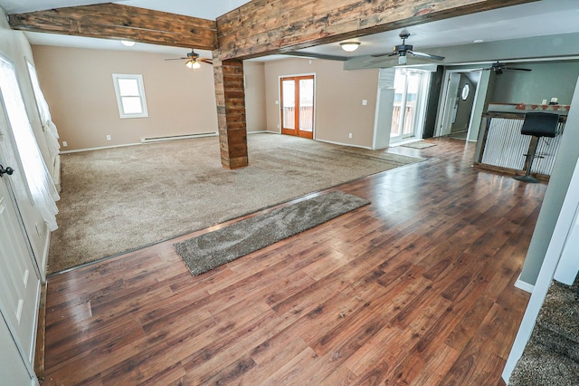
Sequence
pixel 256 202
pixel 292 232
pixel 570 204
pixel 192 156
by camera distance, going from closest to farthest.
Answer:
1. pixel 570 204
2. pixel 292 232
3. pixel 256 202
4. pixel 192 156

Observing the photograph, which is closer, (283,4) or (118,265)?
(118,265)

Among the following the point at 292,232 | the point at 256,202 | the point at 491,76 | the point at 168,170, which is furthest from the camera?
the point at 491,76

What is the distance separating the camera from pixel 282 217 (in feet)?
10.7

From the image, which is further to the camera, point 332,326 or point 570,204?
point 332,326

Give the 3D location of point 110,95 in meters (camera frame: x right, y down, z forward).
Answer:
(-4.69, -2.55, 7.23)

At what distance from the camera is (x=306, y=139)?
8.76 metres

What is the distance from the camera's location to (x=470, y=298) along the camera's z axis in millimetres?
2023

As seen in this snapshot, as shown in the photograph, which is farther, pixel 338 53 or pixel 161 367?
pixel 338 53

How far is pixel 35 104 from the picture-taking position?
176 inches

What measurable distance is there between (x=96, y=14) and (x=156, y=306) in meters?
3.63

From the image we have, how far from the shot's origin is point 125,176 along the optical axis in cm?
496

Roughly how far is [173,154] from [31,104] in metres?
2.83

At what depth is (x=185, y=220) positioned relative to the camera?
3.23m

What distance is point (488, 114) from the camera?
17.2ft

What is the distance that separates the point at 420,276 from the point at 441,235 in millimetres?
868

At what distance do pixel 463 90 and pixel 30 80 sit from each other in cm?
1172

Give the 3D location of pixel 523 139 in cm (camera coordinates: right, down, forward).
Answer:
(418, -96, 492)

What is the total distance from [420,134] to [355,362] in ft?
27.7

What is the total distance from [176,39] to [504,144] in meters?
5.96

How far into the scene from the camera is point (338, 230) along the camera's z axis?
9.82 feet

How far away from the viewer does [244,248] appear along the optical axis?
2.63 m

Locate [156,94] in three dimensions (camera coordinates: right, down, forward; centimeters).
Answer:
(-379, -281, 788)
